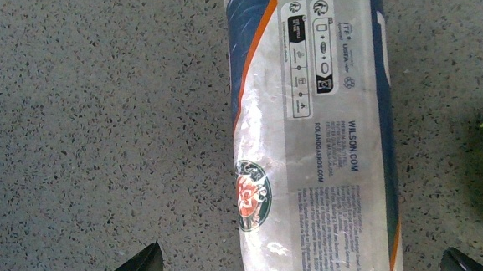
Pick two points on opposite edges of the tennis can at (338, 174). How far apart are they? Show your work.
Actual size ≈ 6.5 cm
Edges: (236, 182), (395, 171)
Size in the image = √((395 - 236)² + (182 - 171)²) = 159 px
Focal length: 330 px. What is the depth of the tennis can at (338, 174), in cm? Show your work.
Distance = focal length × actual size / size in the image = 330 × 6.5 / 159 = 13.5 cm
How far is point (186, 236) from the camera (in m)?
0.208
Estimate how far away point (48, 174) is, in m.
0.222
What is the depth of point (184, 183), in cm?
20.9
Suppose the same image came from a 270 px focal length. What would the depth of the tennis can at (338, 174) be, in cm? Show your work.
Distance = focal length × actual size / size in the image = 270 × 6.5 / 159 = 11.0 cm
